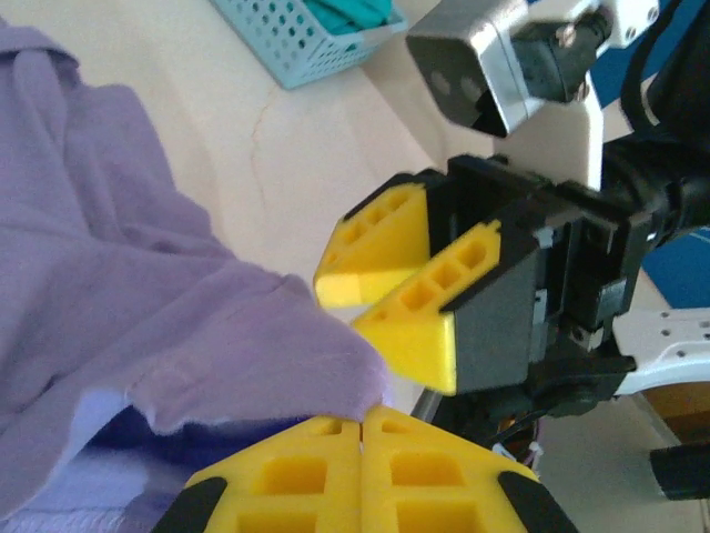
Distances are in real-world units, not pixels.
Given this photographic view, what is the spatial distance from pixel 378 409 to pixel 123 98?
32.7 centimetres

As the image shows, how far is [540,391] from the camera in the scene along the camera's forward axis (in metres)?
0.36

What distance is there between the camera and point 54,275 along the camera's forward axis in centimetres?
20.7

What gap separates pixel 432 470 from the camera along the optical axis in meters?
0.07

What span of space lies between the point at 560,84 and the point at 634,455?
0.68 metres

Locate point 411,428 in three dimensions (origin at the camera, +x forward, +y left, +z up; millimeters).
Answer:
(79, -10, -30)

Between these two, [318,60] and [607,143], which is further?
[318,60]

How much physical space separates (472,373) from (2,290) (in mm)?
201

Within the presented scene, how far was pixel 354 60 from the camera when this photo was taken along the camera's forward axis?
21.90 inches

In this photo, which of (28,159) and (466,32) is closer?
(466,32)

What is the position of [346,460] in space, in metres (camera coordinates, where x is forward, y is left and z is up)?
(0.068, 0.001, -0.030)

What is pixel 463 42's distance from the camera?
134 millimetres

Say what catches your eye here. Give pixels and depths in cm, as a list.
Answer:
- basket [295,44]: 43.5 cm

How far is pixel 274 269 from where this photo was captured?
359mm

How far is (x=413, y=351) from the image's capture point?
141 millimetres

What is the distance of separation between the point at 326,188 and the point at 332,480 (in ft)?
1.32

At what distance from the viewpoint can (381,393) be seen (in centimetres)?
9.1

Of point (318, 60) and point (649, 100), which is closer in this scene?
point (649, 100)
